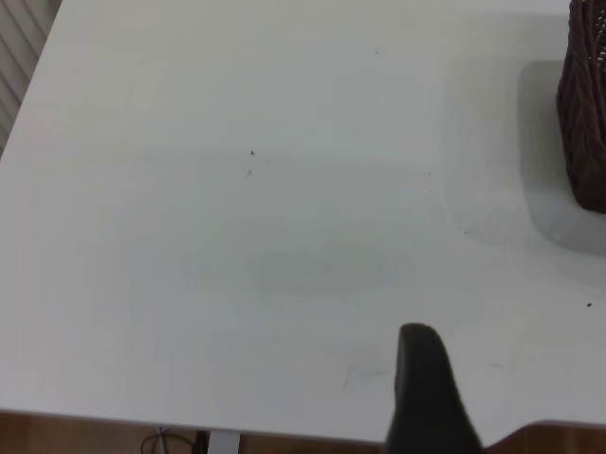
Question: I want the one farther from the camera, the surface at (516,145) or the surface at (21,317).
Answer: the surface at (516,145)

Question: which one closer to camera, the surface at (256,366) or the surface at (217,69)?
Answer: the surface at (256,366)

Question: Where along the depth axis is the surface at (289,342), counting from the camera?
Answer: 43.5cm

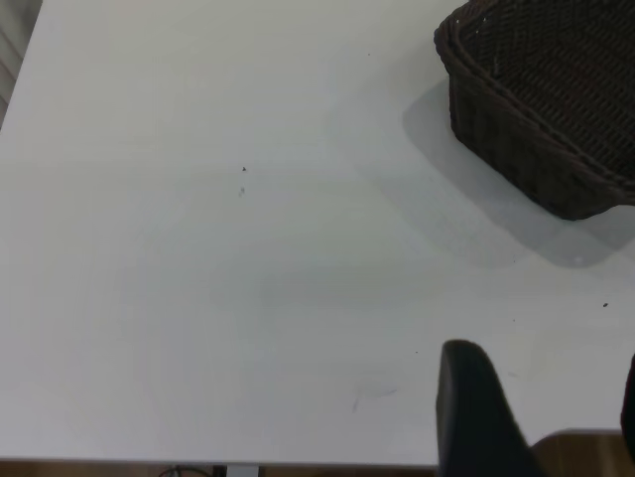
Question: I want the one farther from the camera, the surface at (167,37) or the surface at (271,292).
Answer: the surface at (167,37)

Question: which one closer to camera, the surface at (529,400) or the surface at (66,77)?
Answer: the surface at (529,400)

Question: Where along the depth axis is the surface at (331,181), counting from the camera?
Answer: 50.4cm

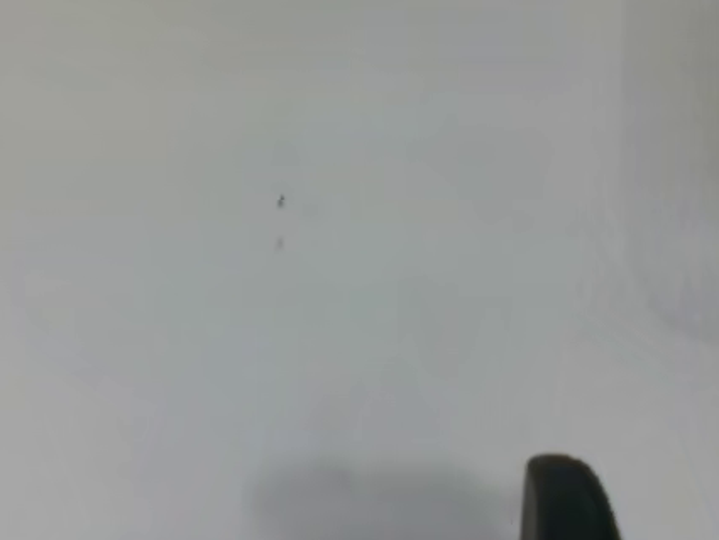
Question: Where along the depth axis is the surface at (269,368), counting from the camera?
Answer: 49.8cm

